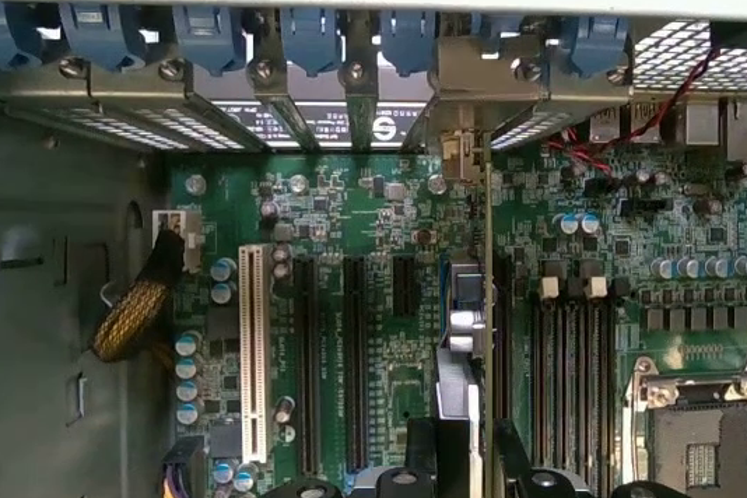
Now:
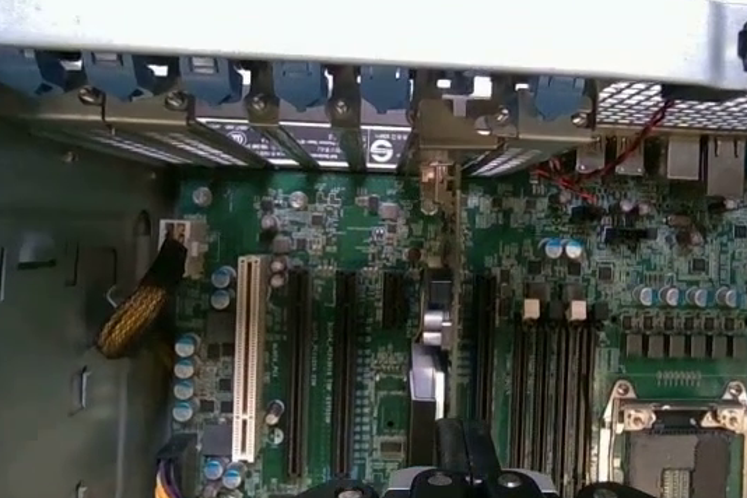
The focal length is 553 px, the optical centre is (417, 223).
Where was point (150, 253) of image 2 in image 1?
[143, 247]
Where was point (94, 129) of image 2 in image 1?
[78, 108]
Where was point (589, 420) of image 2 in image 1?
[612, 400]
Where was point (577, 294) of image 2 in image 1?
[594, 270]
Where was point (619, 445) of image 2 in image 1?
[642, 423]
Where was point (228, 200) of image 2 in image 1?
[224, 188]
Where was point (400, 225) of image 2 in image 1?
[408, 207]
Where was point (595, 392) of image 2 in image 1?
[616, 370]
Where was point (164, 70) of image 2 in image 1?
[156, 36]
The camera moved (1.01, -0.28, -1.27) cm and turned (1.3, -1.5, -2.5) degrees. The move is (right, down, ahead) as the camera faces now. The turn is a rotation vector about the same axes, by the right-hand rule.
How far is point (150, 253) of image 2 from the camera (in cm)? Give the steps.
Match in image 1: (143, 247)
Lens distortion: small
With the camera's turn undone = (143, 247) rotated by (-1.3, 1.5, 2.5) degrees = (159, 248)
Parallax in x = 159 − 150 = 9 px, too small to triangulate
Depth by eye ≈ 23.1 cm
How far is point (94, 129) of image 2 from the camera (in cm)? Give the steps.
Match in image 1: (78, 108)
Lens distortion: small
With the camera's turn undone = (78, 108) rotated by (-1.3, 1.5, 2.5) degrees = (104, 109)
Parallax in y = 109 − 129 = -20 px
Pixels from centre = 109 − 223 = -114 px
Depth = (focal length × move down − pixels from centre × move ahead) / parallax = (553 × (-0.28) − (-114) × (-1.27)) / (-20) = (-154.84 − 144.78) / (-20) = -299.62 / (-20) = 15.0 cm
